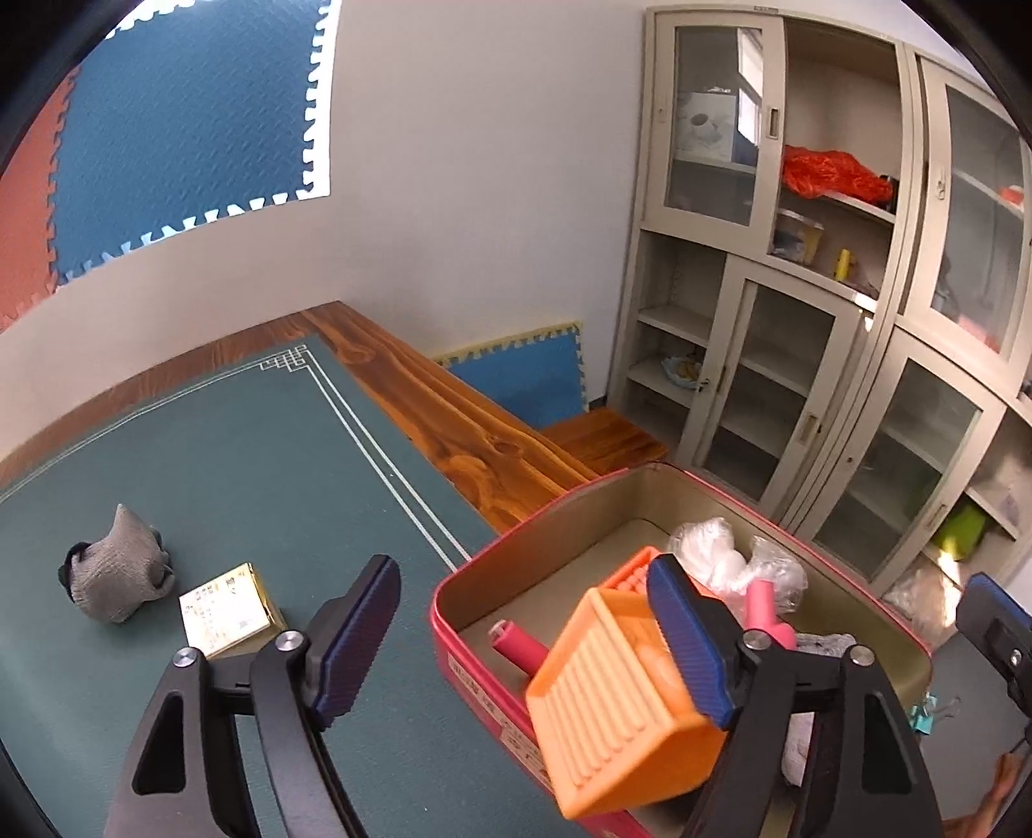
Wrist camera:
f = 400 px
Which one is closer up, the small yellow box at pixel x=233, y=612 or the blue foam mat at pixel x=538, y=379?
The small yellow box.

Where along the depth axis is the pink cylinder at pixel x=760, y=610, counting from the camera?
Approx. 15.4 centimeters.

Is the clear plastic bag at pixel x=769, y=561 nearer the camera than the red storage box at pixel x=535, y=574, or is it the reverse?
The clear plastic bag.

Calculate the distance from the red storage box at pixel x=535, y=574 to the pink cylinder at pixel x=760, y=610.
Approx. 12.4 centimeters.

